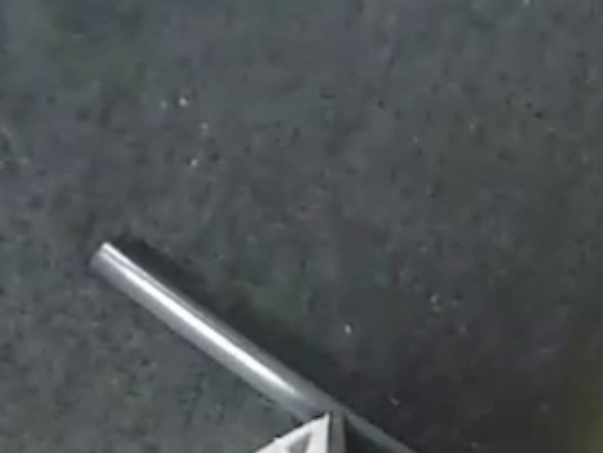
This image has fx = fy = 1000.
(1) Compute the depth of pixel (9, 122) in camera coordinates. (Unit: inches)
Solution: The camera is 4.8 inches from pixel (9, 122).
(2) Guess how far pixel (217, 208) is from the lens. (Unit: inches)
Solution: 4.8 inches, roughly.
(3) How far back from the lens is pixel (314, 443) (inches)?
Solution: Close to 4.4 inches.
